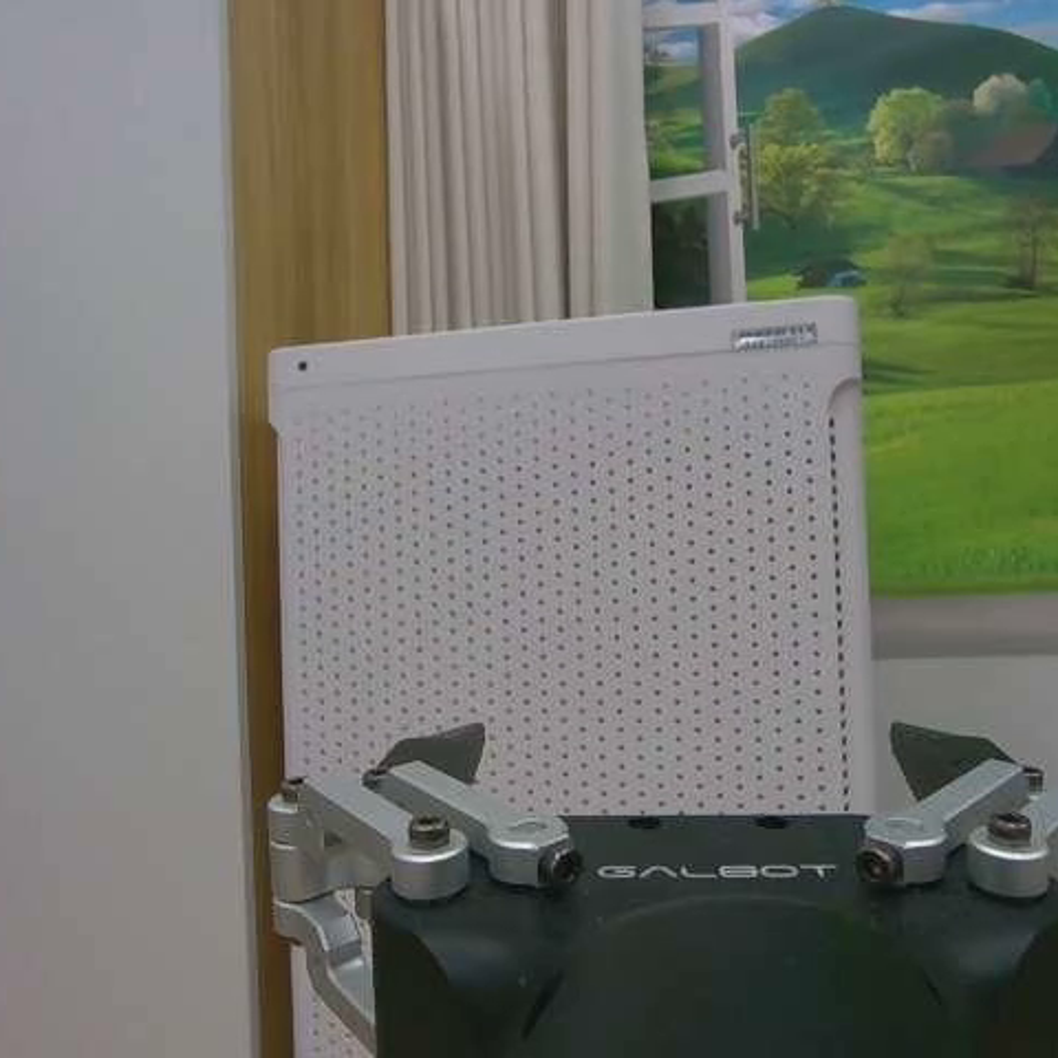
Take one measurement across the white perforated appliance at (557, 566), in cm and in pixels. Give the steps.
Physical span ≈ 53.3 cm
Edges: (283, 578), (864, 553)
Apparent span = √((864 − 283)² + (578 − 553)²) = 582 px
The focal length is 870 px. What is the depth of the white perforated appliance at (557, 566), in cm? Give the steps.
Distance from the camera = focal length × physical span ÷ apparent span = 870 × 53.3 ÷ 582 = 79.7 cm
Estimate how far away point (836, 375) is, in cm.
71.3
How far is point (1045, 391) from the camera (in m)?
1.148
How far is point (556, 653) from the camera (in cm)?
76.0
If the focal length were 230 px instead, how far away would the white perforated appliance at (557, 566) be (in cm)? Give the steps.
Distance from the camera = focal length × physical span ÷ apparent span = 230 × 53.3 ÷ 582 = 21.1 cm
